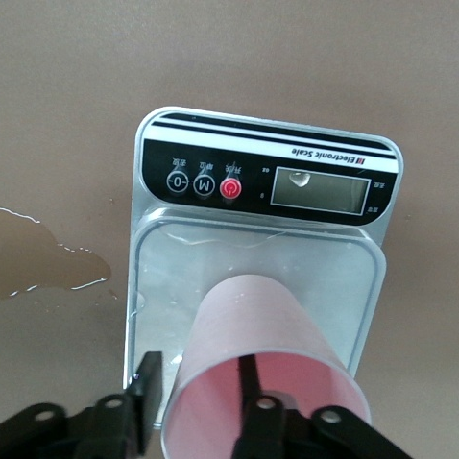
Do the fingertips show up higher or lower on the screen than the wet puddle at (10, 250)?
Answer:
lower
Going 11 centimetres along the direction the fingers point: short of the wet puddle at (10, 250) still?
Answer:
no
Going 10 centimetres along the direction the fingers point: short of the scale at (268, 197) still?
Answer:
no
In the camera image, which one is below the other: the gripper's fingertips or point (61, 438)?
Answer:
point (61, 438)
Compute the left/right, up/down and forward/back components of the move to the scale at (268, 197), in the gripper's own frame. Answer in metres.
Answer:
right: 0.04 metres, up: 0.08 metres and forward: 0.05 metres
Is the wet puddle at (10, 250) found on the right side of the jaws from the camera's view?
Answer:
no
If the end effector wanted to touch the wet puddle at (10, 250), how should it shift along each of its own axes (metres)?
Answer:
left: 0.12 metres, up: 0.05 metres and forward: 0.07 metres
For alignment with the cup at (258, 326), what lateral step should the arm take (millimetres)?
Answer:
right: 25 millimetres
